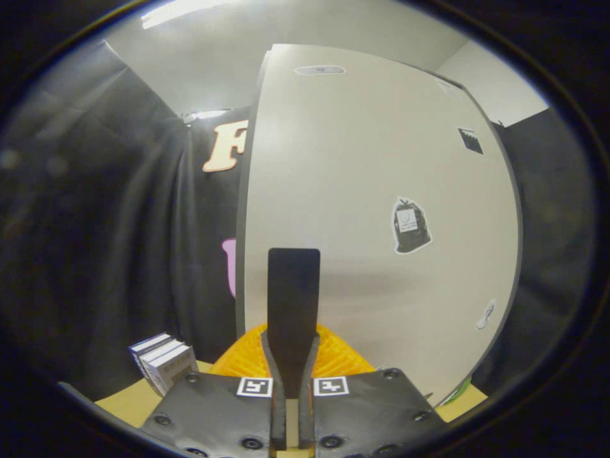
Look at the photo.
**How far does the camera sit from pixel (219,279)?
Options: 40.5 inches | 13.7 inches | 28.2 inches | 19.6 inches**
28.2 inches

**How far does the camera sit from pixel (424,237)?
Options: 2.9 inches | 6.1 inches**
6.1 inches

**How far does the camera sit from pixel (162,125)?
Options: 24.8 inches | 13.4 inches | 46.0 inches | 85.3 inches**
24.8 inches

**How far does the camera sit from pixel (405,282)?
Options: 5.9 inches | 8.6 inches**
5.9 inches

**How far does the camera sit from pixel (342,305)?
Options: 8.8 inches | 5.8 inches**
5.8 inches

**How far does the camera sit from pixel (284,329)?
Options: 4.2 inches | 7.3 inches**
4.2 inches

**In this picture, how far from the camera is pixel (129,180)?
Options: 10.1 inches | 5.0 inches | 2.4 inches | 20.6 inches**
20.6 inches

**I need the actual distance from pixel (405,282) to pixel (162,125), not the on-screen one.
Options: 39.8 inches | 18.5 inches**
39.8 inches

